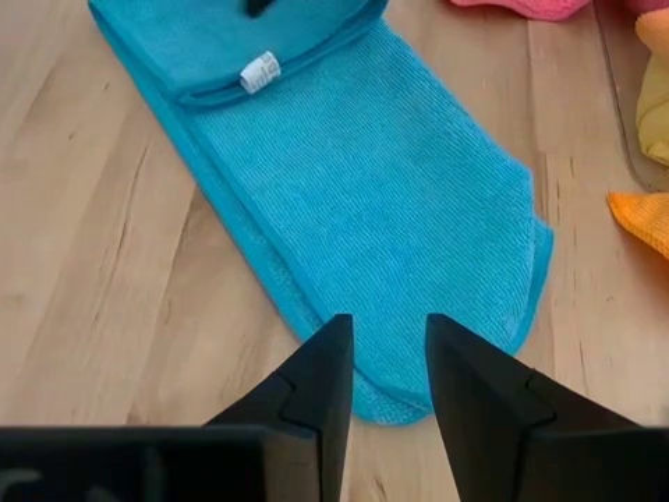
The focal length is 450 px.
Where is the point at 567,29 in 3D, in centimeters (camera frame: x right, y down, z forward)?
(16.6, -15.7, 31.2)

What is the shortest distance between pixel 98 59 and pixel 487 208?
0.23 m

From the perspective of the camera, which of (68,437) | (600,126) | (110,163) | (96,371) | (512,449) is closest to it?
(68,437)

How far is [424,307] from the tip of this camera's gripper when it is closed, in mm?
110

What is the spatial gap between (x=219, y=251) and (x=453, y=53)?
0.20 metres

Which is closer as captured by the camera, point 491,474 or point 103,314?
point 491,474

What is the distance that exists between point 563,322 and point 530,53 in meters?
0.19

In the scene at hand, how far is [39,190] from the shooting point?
22.3 cm

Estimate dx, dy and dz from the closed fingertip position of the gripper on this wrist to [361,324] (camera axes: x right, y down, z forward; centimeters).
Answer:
(-0.3, 1.5, 10.0)

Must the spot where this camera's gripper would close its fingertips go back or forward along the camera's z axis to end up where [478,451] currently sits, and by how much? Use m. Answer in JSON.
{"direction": "back", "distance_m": 0.035}

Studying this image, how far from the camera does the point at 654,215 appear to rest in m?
0.23

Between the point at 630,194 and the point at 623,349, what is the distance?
9.3 centimetres

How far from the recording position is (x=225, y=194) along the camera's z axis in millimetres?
230

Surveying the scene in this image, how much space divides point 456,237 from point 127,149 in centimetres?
17.5

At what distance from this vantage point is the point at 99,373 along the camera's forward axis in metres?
0.19

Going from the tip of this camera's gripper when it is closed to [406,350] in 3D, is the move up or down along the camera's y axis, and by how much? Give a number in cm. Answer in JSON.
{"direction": "down", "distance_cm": 2.6}

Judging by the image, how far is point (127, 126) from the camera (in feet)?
0.80

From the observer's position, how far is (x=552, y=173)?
25.8 centimetres

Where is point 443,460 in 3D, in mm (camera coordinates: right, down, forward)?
(47, 89, 190)

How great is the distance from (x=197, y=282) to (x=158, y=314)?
2.2 cm

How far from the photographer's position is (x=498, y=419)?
66 millimetres

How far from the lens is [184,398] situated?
191mm

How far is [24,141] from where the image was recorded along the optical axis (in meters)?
0.23

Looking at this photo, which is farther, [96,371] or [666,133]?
[666,133]

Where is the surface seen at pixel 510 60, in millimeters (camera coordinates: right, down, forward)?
(117, -126, 293)

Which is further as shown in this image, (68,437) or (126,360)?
(126,360)

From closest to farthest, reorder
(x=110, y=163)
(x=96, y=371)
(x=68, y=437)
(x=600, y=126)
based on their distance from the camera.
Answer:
(x=68, y=437) → (x=96, y=371) → (x=110, y=163) → (x=600, y=126)
